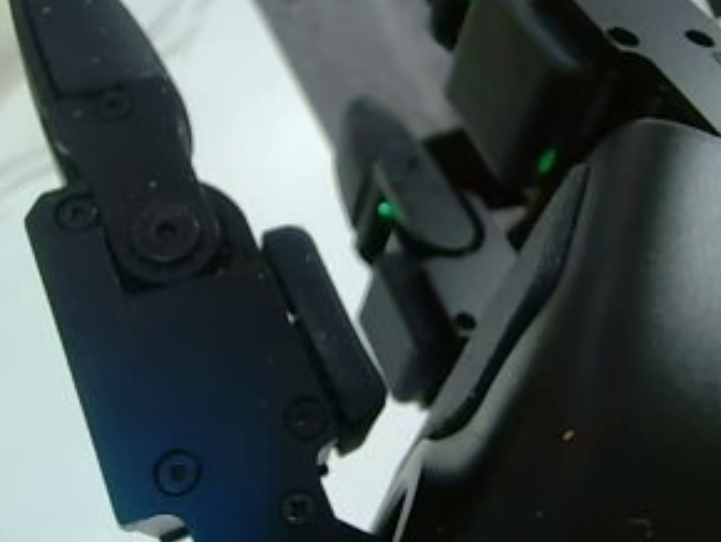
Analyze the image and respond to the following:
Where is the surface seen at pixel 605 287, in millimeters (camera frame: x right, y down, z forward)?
(21, 1, 63)

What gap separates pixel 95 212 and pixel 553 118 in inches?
2.23

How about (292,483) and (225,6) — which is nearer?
(292,483)

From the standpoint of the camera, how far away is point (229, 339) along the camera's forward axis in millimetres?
76

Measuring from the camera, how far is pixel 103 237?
7.8 cm

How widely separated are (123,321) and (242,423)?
0.016 meters

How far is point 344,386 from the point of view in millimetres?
78

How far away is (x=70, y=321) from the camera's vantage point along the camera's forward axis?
0.244 feet

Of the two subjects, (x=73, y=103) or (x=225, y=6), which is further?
(x=225, y=6)

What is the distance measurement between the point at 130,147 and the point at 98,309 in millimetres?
18

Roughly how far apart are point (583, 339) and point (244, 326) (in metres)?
0.034

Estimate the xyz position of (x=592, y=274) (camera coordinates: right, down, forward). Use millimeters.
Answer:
(20, 0, 65)

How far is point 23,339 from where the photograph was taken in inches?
12.30

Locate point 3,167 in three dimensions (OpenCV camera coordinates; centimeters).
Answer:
(-15.7, -4.5, 33.7)

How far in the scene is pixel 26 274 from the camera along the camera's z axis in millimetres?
325

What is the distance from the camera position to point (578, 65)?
3.61 inches

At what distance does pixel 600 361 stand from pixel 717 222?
0.020m

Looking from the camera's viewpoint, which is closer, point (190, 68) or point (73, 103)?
point (73, 103)

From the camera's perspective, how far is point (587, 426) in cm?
5.6

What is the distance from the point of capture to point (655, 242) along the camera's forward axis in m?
0.065
